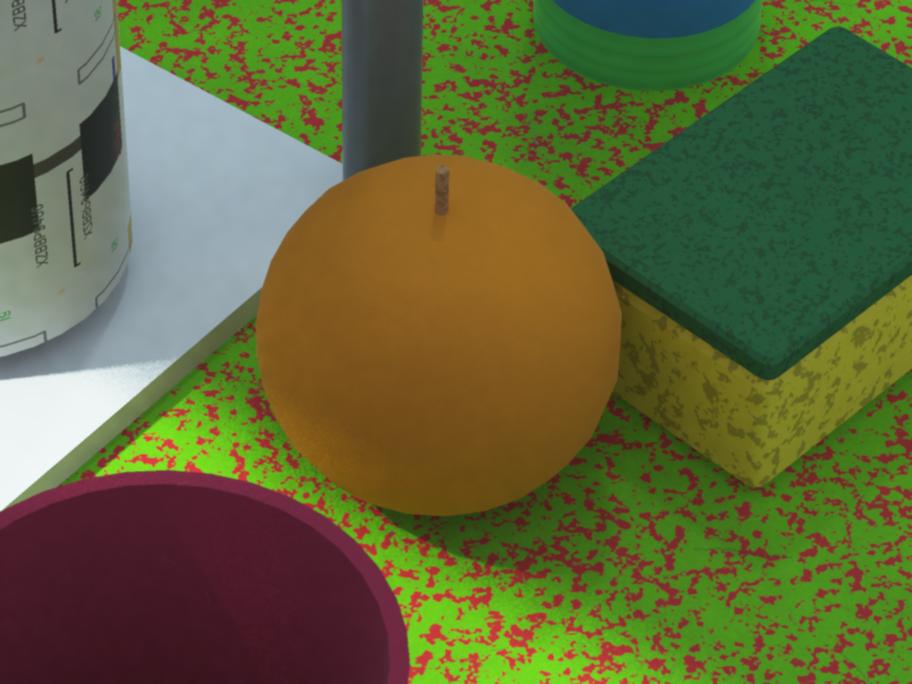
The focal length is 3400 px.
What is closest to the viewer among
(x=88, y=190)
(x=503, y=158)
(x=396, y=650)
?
(x=396, y=650)

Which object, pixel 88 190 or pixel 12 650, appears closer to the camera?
pixel 12 650

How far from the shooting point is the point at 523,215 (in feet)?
2.046

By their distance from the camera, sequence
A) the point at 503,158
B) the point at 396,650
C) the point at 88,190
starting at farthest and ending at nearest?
the point at 503,158
the point at 88,190
the point at 396,650

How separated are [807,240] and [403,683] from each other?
182 millimetres

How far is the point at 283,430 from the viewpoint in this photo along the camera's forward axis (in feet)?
2.105

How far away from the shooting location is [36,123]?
0.630 m

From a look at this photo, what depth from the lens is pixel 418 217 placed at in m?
0.619

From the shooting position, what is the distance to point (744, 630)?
635 millimetres

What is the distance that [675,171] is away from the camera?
67.0 cm

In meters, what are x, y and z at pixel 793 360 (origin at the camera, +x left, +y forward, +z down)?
(-0.063, 0.638, 0.003)

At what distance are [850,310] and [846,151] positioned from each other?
4.4cm

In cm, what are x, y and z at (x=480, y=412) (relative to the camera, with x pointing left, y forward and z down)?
(-0.4, 61.3, 1.3)

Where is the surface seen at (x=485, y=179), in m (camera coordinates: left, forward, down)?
(-0.006, 0.630, -0.030)

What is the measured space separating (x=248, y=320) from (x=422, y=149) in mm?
64

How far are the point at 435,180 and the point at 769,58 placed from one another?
0.148 meters

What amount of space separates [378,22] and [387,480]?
0.100 meters

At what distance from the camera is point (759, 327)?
640mm

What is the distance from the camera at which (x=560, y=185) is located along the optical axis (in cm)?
72.1

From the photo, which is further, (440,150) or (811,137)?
(440,150)

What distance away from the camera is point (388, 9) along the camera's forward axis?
2.190ft

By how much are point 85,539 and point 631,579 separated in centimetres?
14.0
